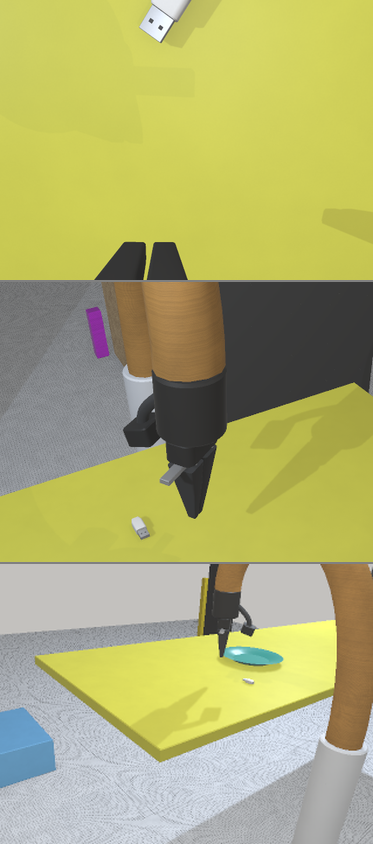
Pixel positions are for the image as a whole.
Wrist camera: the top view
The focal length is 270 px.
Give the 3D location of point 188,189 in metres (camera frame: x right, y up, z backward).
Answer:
(0.001, -0.028, -0.156)

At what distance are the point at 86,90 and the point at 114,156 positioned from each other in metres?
0.038

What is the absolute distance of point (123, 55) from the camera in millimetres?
138

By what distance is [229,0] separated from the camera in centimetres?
12.9

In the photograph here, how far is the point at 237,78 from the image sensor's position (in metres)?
0.138

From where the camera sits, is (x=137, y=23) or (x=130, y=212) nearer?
(x=137, y=23)

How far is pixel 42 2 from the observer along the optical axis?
5.26 inches

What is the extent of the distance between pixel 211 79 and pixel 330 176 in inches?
3.29

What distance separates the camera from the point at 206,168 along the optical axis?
152 millimetres

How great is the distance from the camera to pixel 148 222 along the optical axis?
6.44 inches

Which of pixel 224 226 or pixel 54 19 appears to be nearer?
pixel 54 19

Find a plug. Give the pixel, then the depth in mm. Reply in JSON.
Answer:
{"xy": [163, 17], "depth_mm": 126}

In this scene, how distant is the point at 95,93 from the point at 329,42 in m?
0.120

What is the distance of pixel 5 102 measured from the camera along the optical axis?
0.148 metres

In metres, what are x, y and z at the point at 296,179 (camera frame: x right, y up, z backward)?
(0.061, -0.022, -0.151)

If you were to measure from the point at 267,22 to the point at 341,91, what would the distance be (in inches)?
2.01

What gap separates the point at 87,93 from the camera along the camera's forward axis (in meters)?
0.144
